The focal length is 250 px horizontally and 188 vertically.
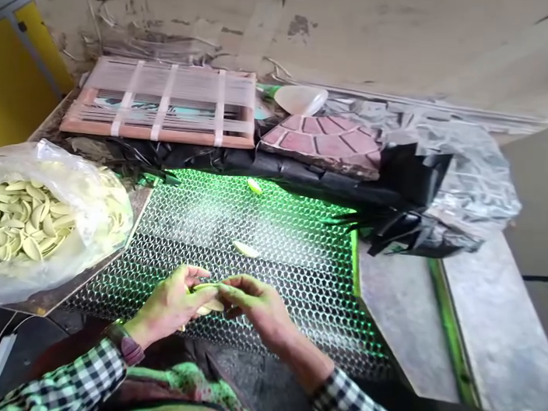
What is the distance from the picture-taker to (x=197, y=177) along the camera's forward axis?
531 millimetres

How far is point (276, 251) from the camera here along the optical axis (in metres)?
0.534

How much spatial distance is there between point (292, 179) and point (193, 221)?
22.1 cm

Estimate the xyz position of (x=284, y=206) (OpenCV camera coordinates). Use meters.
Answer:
(0.020, 0.001, 0.587)

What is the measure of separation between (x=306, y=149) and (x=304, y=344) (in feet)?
1.120

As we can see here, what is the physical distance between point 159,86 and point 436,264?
67.6 cm

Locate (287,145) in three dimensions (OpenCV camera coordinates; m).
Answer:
(0.020, -0.124, 0.403)

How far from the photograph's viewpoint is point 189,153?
0.357 meters

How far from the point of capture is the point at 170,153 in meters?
0.354

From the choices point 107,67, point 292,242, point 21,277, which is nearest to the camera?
point 21,277

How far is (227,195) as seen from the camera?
21.37 inches

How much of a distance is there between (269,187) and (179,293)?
0.353 meters

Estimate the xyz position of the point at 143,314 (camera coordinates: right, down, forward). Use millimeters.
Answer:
(-165, 189, 304)

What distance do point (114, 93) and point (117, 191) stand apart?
235mm

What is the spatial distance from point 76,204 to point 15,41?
45.04 inches

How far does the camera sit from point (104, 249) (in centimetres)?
35.4

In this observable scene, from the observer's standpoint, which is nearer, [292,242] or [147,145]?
[147,145]

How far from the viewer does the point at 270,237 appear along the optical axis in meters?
0.543

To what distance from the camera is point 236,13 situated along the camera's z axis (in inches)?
13.73

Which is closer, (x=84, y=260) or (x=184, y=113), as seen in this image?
(x=84, y=260)

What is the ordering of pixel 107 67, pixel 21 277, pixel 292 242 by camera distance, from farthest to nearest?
pixel 292 242 → pixel 107 67 → pixel 21 277

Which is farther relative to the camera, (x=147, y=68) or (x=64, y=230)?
(x=147, y=68)

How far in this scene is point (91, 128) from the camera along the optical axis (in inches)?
11.06
